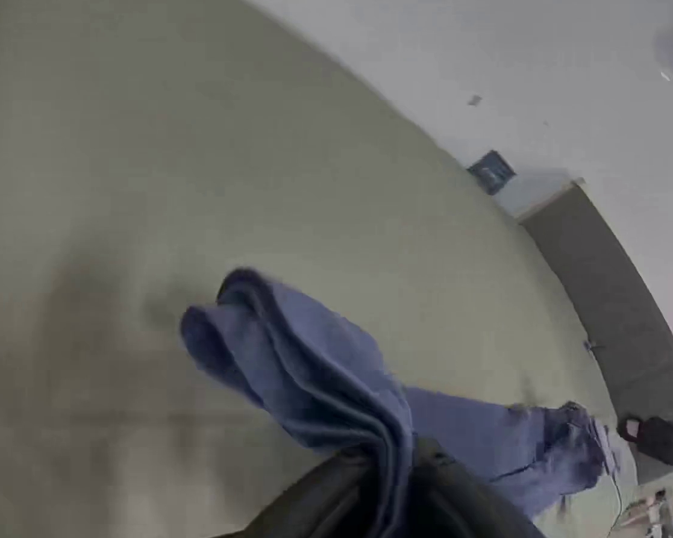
Query: camera to the spot at (628, 474) distance pls
Result: 59 cm.
Query: What's the distance to the spot at (600, 87) from the camera position?
Result: 85 cm.
Query: How far is the spot at (540, 43) from where the picture was taken?
Result: 76 cm.
Query: How far back from the lens is the spot at (615, 70)?
Result: 79 cm.
Query: Give the depth of the spot at (576, 314) relative to the camera.
Result: 94 cm.
Query: Roughly how far is the spot at (604, 418) from the spot at (540, 43) in the actual scene?
Result: 112 cm.
Query: What's the depth to the spot at (604, 418)?
Result: 65 cm.
